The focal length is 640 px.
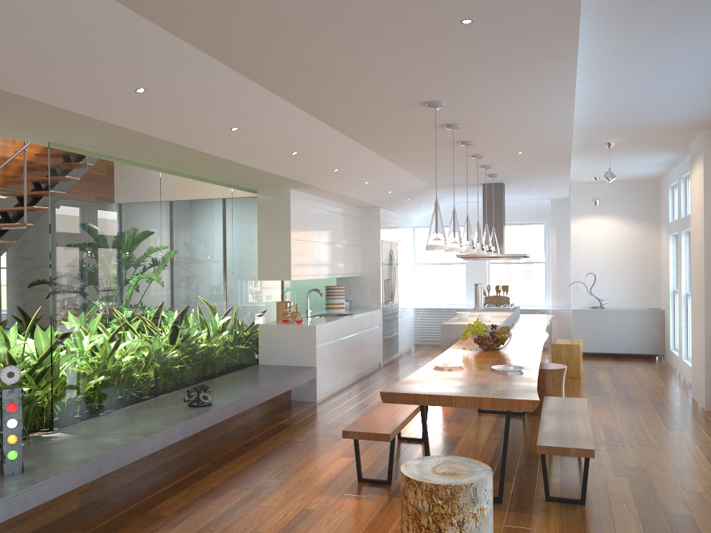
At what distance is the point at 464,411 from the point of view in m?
6.22

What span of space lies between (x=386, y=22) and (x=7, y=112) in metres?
2.07

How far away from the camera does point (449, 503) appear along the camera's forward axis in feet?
9.81

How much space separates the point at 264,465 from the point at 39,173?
14.7 ft

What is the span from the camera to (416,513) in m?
3.06

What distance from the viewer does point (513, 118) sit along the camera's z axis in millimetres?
4767

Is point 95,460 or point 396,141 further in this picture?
point 396,141

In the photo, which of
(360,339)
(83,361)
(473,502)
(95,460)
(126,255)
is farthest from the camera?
(360,339)

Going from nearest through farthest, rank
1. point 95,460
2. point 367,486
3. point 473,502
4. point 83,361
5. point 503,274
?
1. point 473,502
2. point 95,460
3. point 367,486
4. point 83,361
5. point 503,274

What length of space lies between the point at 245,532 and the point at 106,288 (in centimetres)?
215

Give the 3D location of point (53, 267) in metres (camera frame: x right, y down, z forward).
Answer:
(-1.98, 0.00, 4.17)

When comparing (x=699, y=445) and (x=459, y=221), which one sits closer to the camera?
(x=699, y=445)

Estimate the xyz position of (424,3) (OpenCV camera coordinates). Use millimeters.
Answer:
(289, -1094, 2656)

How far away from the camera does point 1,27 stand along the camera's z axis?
8.27 feet

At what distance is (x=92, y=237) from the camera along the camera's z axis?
14.8ft

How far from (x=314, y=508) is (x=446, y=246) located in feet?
6.06

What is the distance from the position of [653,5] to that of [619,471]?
2988 mm

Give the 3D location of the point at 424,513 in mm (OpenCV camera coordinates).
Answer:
(327, 1179, 3034)

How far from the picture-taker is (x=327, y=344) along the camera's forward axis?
7042 millimetres

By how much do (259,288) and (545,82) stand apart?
13.4 ft

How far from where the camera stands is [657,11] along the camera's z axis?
322 centimetres

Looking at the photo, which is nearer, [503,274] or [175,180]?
[175,180]

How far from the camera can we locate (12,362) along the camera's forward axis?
4.41 metres
